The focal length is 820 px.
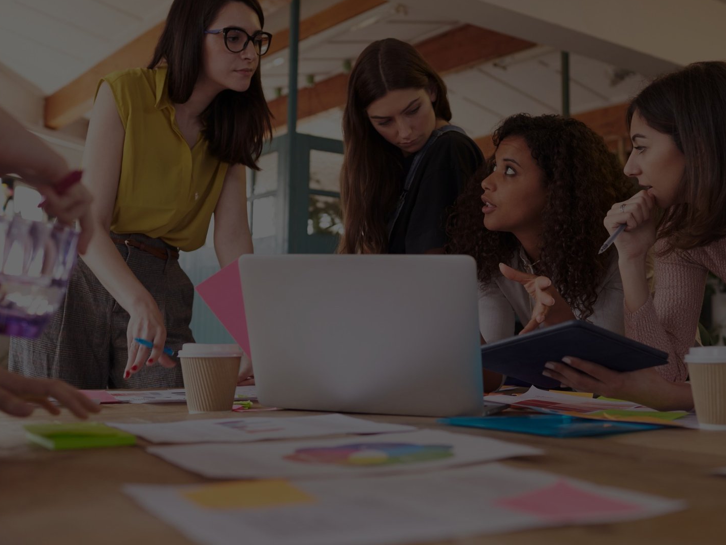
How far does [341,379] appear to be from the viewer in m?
1.07

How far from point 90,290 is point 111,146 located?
11.8 inches

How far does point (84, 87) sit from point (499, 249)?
4927mm

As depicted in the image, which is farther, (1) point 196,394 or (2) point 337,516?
(1) point 196,394

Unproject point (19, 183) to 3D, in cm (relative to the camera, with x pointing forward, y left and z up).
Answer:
(679, 280, 73)

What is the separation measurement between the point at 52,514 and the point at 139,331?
91cm

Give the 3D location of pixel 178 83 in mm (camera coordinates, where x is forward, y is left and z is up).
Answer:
(1764, 395, 405)

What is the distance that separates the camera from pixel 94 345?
5.67 ft

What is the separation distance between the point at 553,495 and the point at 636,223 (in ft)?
3.77

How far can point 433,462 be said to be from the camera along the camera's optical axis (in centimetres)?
61

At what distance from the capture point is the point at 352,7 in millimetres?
4549

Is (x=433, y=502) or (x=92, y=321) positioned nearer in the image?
(x=433, y=502)

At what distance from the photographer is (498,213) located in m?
1.90

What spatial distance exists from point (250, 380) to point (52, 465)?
96 cm

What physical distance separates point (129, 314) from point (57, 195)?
928 mm

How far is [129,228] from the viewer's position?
5.67ft

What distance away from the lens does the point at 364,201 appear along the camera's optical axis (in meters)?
2.12

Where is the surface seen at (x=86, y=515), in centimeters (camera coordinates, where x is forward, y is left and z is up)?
(47, 16, -14)

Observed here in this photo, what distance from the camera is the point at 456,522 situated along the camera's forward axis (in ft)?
1.43

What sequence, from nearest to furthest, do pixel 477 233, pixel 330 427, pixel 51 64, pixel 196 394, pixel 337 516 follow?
pixel 337 516 < pixel 330 427 < pixel 196 394 < pixel 477 233 < pixel 51 64

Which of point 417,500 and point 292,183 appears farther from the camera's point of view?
point 292,183

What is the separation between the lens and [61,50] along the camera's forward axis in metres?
5.79

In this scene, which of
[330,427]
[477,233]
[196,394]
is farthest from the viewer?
[477,233]
